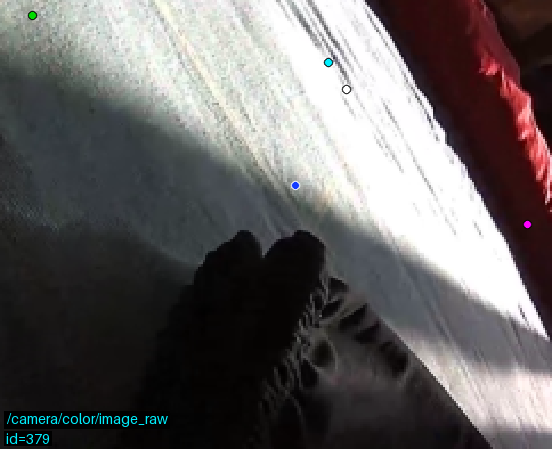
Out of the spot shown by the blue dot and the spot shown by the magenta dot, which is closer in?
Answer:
the spot shown by the blue dot
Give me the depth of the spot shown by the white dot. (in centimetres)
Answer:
approximately 41.2cm
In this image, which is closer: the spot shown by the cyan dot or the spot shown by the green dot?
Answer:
the spot shown by the green dot
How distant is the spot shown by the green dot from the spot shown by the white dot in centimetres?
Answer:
approximately 27.7cm
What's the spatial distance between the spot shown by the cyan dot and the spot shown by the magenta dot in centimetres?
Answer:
approximately 58.6cm
